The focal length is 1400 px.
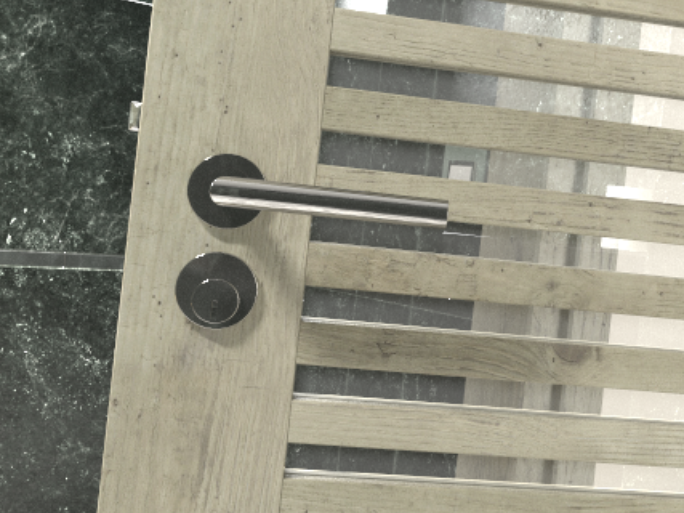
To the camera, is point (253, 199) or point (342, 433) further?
point (342, 433)

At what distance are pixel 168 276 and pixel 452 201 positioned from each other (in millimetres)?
236

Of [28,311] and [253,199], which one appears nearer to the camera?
[253,199]

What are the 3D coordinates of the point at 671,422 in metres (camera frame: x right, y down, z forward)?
(0.29, 0.15, 1.23)

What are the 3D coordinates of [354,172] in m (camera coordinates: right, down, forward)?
(0.01, -0.07, 1.20)

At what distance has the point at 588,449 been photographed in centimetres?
121

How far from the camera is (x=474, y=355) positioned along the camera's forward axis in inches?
47.7

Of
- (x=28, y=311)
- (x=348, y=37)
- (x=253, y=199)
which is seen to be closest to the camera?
(x=253, y=199)

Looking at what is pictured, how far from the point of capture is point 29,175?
262cm

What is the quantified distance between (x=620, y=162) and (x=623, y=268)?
3.8 inches

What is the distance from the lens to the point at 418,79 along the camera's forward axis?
1221mm

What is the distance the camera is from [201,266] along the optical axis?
1201 millimetres

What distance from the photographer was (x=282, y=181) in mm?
1206

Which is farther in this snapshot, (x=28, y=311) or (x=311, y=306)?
(x=28, y=311)

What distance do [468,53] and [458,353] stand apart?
0.84 ft

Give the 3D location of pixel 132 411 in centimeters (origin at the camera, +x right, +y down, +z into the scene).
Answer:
(-16, 12, 121)

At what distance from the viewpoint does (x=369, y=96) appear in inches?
47.3

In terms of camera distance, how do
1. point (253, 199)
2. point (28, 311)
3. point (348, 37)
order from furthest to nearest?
point (28, 311) > point (348, 37) > point (253, 199)

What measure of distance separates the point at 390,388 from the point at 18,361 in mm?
1527

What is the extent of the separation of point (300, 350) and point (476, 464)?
0.18 meters

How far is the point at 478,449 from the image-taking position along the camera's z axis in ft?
3.98

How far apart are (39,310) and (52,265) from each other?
0.27 feet

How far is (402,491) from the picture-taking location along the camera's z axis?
1216 millimetres
